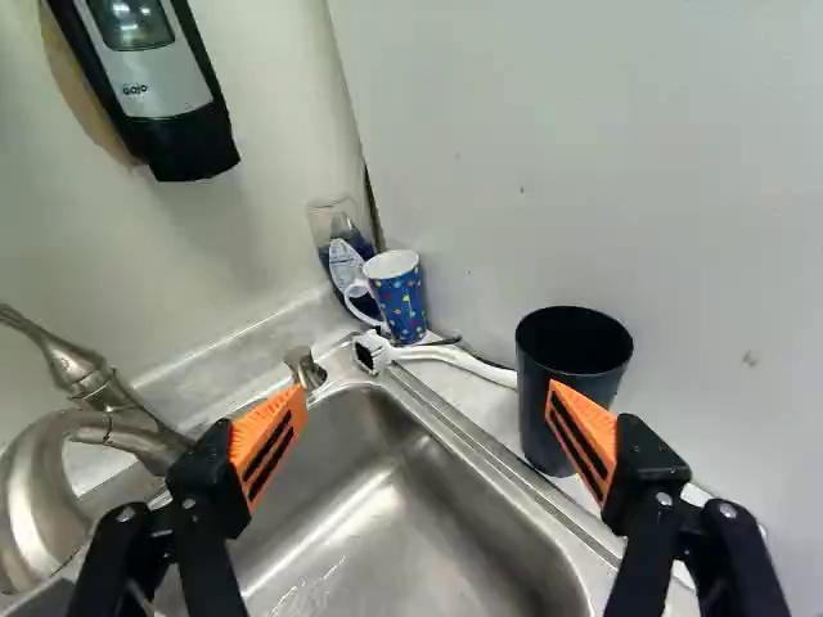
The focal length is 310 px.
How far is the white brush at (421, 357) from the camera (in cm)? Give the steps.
Physical size ≈ 20.8 cm
Opposite edges: (354, 350), (487, 364)
Size in the image = √((487 - 354)² + (364 - 350)²) = 134 px
Distance = focal length × physical size / size in the image = 310 × 20.8 / 134 = 48.1 cm
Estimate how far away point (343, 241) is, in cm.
48.5
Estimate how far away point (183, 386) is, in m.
0.457
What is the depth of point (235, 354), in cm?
49.2
